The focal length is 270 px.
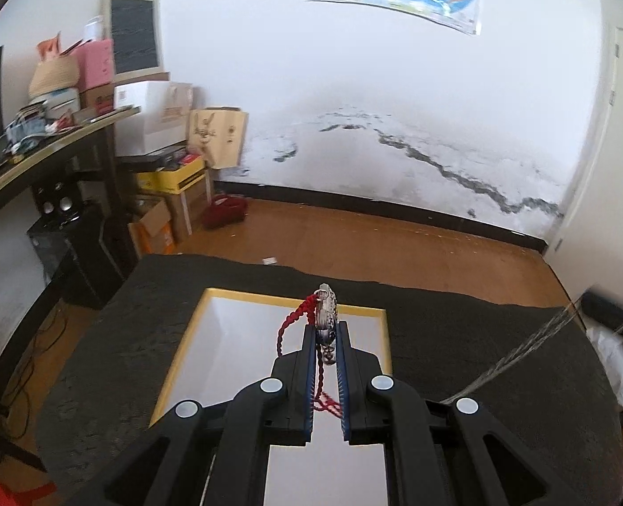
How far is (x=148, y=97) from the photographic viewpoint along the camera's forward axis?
2.888 feet

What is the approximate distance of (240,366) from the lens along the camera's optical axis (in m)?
0.37

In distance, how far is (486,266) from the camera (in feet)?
4.55

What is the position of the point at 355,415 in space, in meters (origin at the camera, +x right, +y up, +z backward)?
(0.012, -0.044, -0.064)

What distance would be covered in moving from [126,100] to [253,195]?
3.335 ft

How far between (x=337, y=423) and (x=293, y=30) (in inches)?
64.10

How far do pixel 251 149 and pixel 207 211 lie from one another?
0.46 m

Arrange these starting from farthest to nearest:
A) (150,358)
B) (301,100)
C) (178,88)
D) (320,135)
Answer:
(320,135) > (301,100) > (178,88) > (150,358)

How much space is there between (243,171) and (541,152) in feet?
6.43

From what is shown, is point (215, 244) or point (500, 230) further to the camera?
point (500, 230)

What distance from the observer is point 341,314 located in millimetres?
355

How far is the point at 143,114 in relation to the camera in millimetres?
901

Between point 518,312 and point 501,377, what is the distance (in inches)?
8.43

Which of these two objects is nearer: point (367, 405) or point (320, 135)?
point (367, 405)

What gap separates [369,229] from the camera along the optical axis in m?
1.56

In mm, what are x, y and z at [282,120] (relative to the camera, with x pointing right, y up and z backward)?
(-169, 753, -1423)

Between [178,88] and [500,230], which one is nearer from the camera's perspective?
[178,88]

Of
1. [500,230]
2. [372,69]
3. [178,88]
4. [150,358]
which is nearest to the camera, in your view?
[150,358]

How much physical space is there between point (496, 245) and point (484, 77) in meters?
1.12

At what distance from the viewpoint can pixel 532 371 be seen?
370mm

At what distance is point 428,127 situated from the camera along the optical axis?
4.325 ft

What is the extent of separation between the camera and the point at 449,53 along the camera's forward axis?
103.8 centimetres

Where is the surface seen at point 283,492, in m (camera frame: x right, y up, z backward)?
(-0.038, -0.289, -0.233)
